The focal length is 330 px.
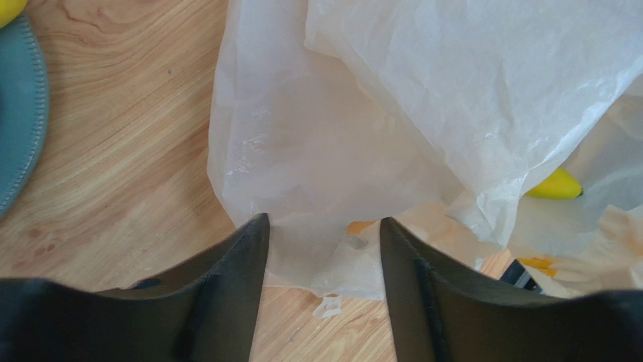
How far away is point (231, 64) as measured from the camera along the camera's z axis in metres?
0.189

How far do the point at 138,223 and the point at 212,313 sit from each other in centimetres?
15.9

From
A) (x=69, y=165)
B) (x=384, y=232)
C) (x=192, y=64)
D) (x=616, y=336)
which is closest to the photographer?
(x=616, y=336)

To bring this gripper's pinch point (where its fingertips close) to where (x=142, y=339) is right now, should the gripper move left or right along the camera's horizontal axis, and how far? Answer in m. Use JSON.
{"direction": "left", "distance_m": 0.029}

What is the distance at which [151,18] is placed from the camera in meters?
0.209

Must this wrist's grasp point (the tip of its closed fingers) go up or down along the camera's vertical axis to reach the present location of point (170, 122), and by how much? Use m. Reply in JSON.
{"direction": "up", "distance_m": 0.059}

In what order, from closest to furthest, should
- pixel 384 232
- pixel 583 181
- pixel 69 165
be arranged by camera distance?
pixel 384 232 → pixel 69 165 → pixel 583 181

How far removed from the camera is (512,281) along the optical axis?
0.329m

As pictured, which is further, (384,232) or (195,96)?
(195,96)

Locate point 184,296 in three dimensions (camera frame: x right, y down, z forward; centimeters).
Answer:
(-2.7, 2.2, 6.2)

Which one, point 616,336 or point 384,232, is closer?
point 616,336

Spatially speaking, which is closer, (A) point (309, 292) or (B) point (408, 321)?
(B) point (408, 321)

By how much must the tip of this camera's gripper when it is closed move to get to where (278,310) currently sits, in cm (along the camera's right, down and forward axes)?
(-3.4, 7.3, 8.6)

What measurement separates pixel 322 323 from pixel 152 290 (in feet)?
0.662

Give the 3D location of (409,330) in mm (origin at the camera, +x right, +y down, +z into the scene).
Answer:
(25, 44, 97)

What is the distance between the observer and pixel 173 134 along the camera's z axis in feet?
0.697

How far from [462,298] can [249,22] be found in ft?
0.630

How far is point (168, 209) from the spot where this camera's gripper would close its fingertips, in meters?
0.119

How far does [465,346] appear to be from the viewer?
0.197 ft

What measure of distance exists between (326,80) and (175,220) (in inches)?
5.22

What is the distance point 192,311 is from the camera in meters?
0.064

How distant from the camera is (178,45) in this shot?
0.214 m

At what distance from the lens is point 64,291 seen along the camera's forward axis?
0.121 ft

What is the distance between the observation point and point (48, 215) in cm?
18.8

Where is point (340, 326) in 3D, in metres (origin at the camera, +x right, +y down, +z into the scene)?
(0.011, 0.110, 0.252)

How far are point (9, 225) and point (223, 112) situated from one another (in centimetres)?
13.6

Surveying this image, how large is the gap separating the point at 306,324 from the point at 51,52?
0.239 m
